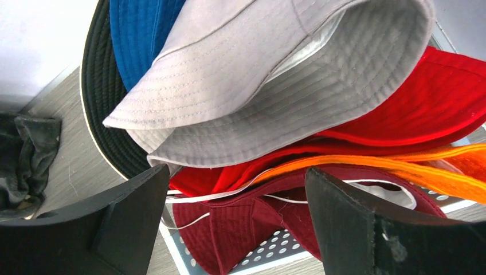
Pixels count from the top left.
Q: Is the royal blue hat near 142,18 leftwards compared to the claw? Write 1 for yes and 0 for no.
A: 1
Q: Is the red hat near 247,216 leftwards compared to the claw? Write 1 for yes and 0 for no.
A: 0
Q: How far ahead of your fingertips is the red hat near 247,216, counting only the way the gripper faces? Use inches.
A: 1.2 in
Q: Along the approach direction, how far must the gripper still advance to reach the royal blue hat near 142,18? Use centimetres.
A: 11.8 cm
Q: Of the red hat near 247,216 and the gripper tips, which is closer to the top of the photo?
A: the gripper tips
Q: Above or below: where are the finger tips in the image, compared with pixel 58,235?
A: above
